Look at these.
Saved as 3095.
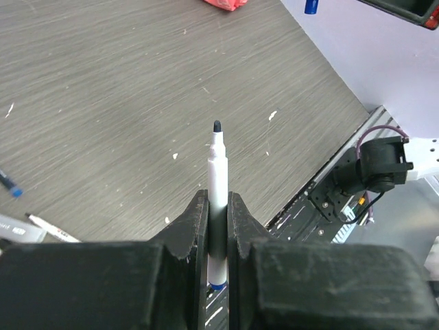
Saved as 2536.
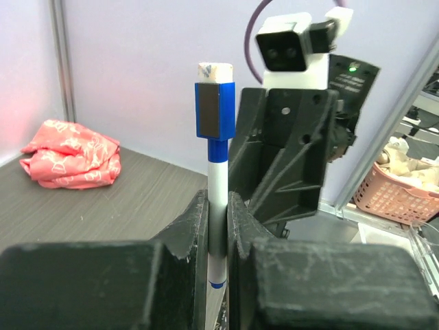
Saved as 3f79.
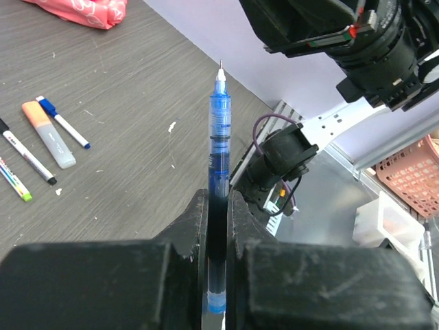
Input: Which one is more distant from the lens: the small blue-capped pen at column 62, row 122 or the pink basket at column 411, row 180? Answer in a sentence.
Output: I think the pink basket.
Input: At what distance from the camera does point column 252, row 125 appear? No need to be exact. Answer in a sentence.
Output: It's 66cm away.
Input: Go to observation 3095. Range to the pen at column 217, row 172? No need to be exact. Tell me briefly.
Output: About 12cm from the camera.
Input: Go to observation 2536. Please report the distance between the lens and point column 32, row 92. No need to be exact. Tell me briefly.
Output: 81cm or so.
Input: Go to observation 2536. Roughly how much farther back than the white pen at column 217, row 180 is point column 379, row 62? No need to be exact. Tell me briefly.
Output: Roughly 54cm.
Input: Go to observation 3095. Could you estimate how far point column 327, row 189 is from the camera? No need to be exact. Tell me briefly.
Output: 55cm.
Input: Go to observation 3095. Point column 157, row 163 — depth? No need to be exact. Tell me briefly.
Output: About 43cm.
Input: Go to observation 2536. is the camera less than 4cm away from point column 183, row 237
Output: no
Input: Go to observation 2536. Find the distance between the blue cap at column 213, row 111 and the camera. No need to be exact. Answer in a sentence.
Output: The depth is 11cm.
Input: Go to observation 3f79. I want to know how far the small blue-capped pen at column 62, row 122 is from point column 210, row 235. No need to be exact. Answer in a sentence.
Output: I'd say 39cm.
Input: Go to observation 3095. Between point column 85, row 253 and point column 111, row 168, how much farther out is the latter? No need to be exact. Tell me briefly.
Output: by 37cm
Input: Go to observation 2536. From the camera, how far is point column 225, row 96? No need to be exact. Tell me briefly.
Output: 10cm, roughly.
